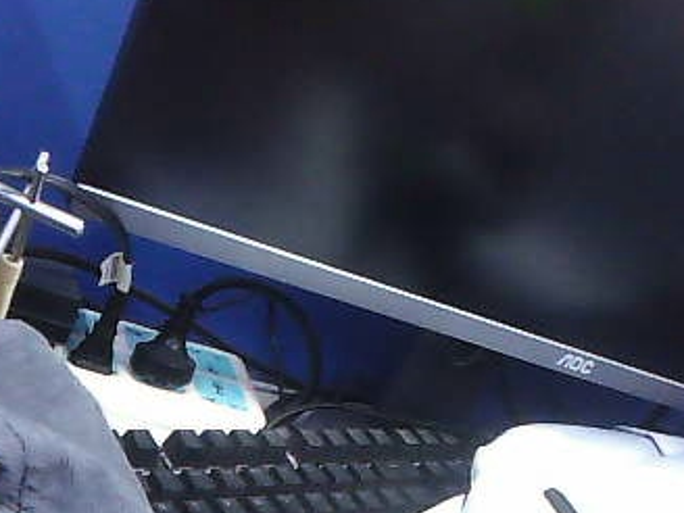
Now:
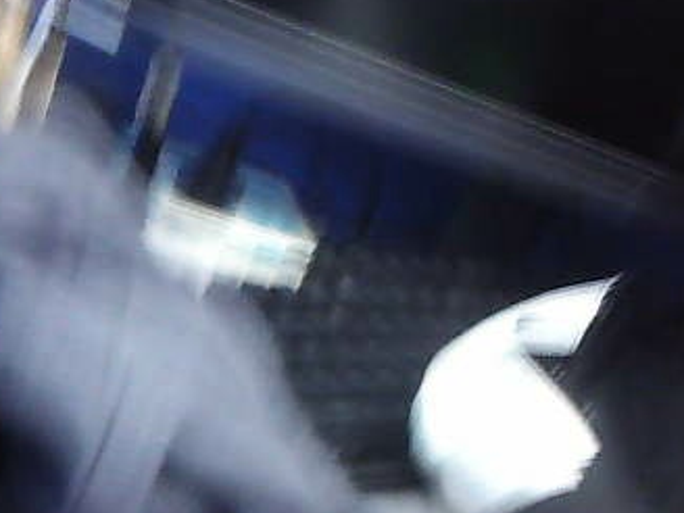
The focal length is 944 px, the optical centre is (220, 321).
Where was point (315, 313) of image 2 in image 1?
[260, 497]
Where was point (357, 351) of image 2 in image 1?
out of view
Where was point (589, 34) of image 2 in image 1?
[499, 235]
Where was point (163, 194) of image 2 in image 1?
[119, 379]
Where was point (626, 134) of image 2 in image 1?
[543, 319]
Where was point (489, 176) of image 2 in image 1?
[426, 348]
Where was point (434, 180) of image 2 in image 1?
[377, 350]
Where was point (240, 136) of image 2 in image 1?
[191, 322]
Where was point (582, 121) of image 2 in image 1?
[501, 309]
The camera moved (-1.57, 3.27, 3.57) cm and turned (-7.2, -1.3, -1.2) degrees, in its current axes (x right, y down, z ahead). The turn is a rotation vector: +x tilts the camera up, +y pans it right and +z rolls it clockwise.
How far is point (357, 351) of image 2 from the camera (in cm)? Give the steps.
In image 1: out of view, so can't triangulate
Depth by eye ≈ 44.4 cm
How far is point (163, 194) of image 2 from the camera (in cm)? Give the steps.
In image 1: (119, 379)
Lens distortion: small
Without the rotation = (119, 379) rotated by (7.2, 1.3, 1.2) degrees = (141, 258)
Disparity in y = 258 - 194 = 64 px
Pixels from centre = 258 - 321 = -63 px
Depth = (focal length × move down - pixels from centre × move ahead) / disparity = (944 × 3.27 - (-63) × 3.57) / 64 = (3086.88 - (-224.91)) / 64 = 3311.79 / 64 = 51.7 cm
